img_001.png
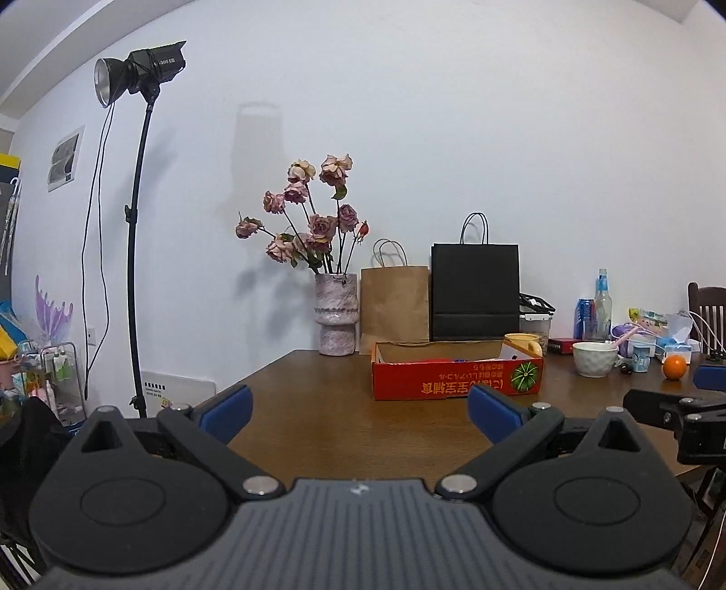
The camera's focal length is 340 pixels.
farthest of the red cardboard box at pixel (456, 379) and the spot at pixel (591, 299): the spot at pixel (591, 299)
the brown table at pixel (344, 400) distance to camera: 59.1 centimetres
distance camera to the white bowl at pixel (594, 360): 61.3 centimetres
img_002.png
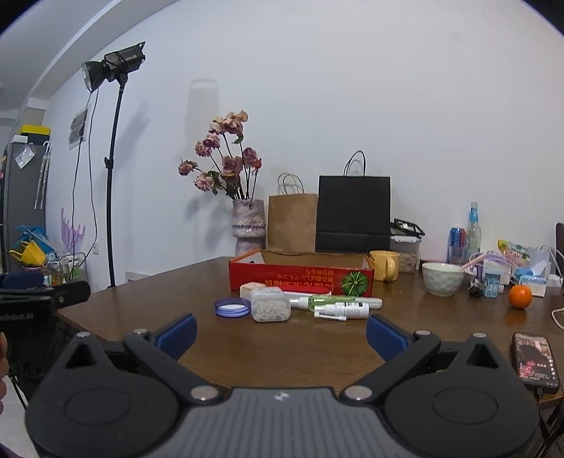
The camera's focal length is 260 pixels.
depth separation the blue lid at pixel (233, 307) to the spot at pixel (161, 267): 83.4 centimetres
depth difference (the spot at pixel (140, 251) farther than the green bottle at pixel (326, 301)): 88.2 centimetres
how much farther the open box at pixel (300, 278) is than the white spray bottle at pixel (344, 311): 12.8 centimetres
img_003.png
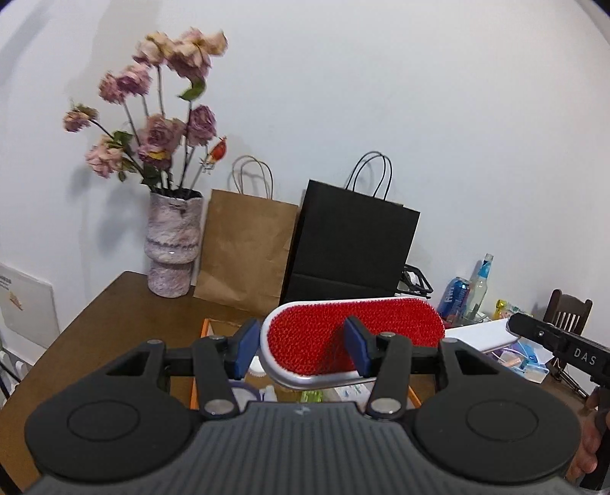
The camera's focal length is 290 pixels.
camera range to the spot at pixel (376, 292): 64.1 centimetres
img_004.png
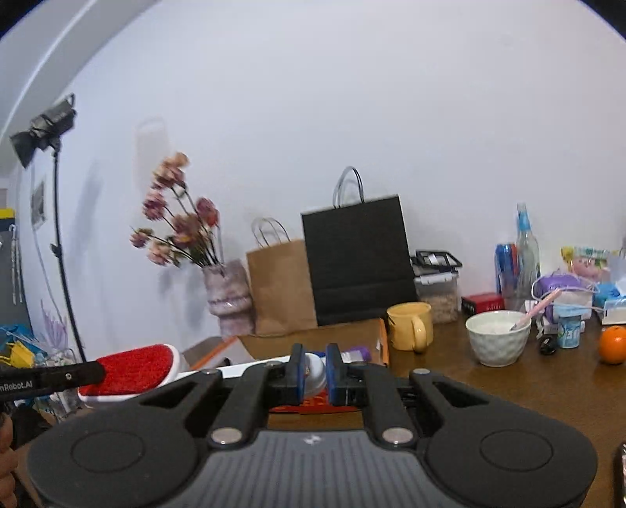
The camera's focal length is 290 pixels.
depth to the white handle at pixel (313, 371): 13.6 centimetres
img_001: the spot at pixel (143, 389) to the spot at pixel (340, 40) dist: 164.4 centimetres
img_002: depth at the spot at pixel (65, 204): 165.3 centimetres
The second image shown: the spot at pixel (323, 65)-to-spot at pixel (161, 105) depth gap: 29.4 centimetres
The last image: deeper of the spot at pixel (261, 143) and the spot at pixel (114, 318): the spot at pixel (114, 318)
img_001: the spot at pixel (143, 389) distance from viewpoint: 121.8 centimetres
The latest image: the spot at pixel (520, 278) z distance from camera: 59.5 centimetres
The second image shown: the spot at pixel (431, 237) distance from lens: 86.7 centimetres
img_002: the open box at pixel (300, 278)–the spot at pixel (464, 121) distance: 89.7 centimetres
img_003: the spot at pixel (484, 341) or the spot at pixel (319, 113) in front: the spot at pixel (484, 341)
